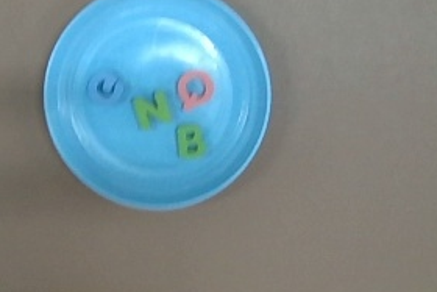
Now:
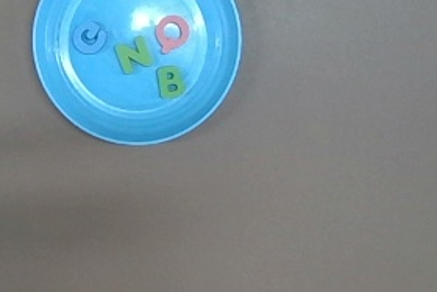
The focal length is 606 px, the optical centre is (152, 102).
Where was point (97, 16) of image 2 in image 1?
[115, 66]
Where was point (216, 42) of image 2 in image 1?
[242, 102]
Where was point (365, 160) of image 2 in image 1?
[398, 236]
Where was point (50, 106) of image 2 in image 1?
[60, 158]
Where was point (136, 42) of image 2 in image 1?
[155, 97]
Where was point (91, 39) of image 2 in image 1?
[107, 91]
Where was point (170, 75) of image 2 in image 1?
[191, 134]
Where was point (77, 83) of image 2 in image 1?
[90, 139]
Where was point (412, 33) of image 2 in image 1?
out of view
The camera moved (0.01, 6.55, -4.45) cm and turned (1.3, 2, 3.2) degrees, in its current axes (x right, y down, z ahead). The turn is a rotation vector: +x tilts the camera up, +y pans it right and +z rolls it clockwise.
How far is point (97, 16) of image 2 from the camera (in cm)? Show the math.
Same point in image 1: (115, 66)
Lens distortion: small
Corrected for the turn = (115, 66) rotated by (-1.3, -2, -3.2) degrees = (92, 82)
Shift in y = 82 - 16 = 66 px
Pixels from centre = 82 - 102 = -20 px
Depth = (focal length * move down - pixels from centre * move ahead) / shift = (606 * 6.55 - (-20) * (-4.45)) / 66 = (3969.3 - 89) / 66 = 3880.3 / 66 = 58.8 cm
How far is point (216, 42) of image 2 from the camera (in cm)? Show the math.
Same point in image 1: (242, 102)
Lens distortion: small
Corrected for the turn = (242, 102) rotated by (-1.3, -2, -3.2) degrees = (221, 111)
Shift in y = 111 - 42 = 69 px
Pixels from centre = 111 - 102 = 9 px
Depth = (focal length * move down - pixels from centre * move ahead) / shift = (606 * 6.55 - 9 * (-4.45)) / 69 = (3969.3 - (-40.05)) / 69 = 4009.35 / 69 = 58.1 cm
